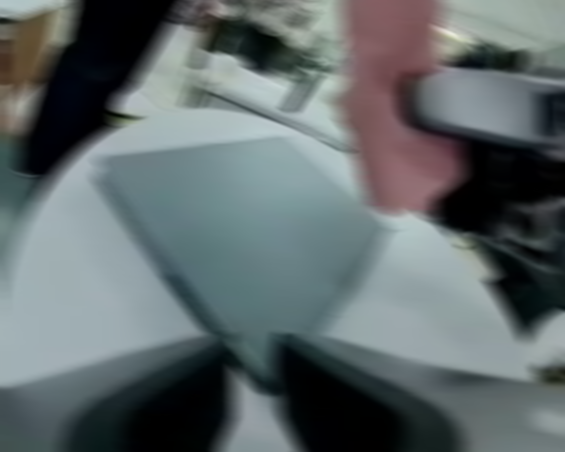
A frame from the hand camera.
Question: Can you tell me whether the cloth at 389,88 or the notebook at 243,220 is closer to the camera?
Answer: the cloth

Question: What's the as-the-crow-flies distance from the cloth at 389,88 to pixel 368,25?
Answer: 0.026 metres

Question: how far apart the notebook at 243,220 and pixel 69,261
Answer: 0.106 metres

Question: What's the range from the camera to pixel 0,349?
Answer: 0.080 metres

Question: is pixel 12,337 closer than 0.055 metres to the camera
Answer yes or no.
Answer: no

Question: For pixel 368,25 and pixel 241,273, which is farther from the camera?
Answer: pixel 241,273

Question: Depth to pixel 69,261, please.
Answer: 0.118 metres

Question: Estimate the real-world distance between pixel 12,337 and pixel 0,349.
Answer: 0.006 metres

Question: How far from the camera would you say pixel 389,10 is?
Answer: 0.095 metres

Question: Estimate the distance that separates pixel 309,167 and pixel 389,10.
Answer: 0.211 metres

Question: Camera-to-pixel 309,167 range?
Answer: 0.305 metres

